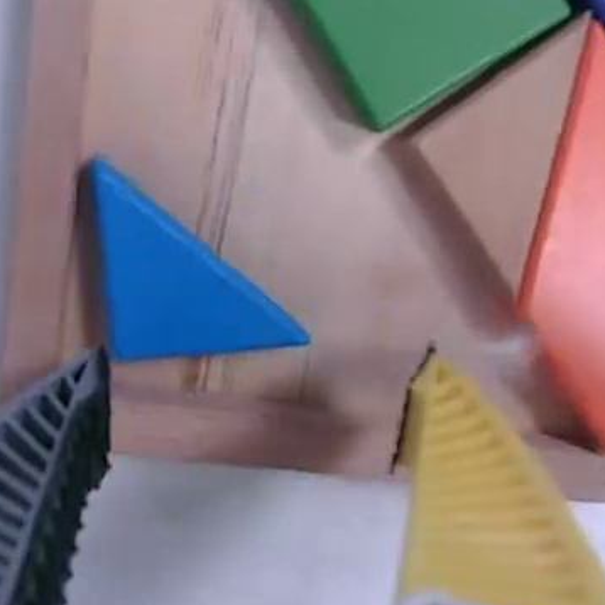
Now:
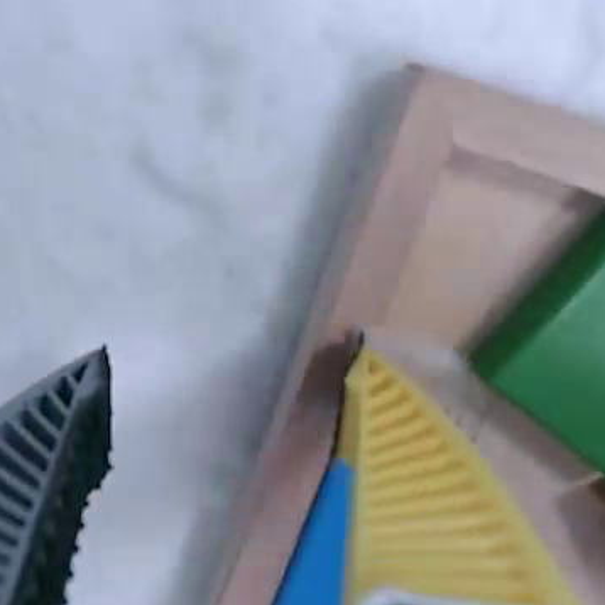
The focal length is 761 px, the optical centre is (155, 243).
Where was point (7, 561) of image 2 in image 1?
on the gripper
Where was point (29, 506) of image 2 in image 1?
on the gripper
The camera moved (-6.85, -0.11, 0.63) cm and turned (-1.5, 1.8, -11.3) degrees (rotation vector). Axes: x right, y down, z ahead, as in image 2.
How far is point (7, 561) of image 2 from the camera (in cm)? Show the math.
In image 1: it moves with the camera, so can't triangulate
Depth ≈ 8.4 cm
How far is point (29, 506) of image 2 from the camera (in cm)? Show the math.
In image 1: it moves with the camera, so can't triangulate
Depth ≈ 9.4 cm
